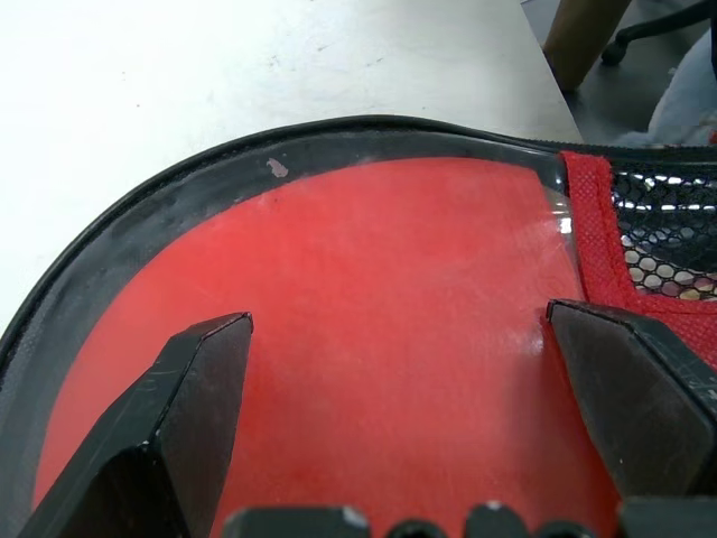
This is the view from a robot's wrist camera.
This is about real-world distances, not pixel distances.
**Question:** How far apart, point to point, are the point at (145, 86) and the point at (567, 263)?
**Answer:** Approximately 0.173 metres

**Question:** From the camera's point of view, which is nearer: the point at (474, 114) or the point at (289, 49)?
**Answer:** The point at (474, 114)

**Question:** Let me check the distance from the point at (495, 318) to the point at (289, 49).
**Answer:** Approximately 0.141 metres

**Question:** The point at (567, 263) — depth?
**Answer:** Approximately 0.115 metres

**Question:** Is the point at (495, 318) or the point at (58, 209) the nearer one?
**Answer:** The point at (495, 318)

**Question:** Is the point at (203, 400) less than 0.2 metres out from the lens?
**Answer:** Yes

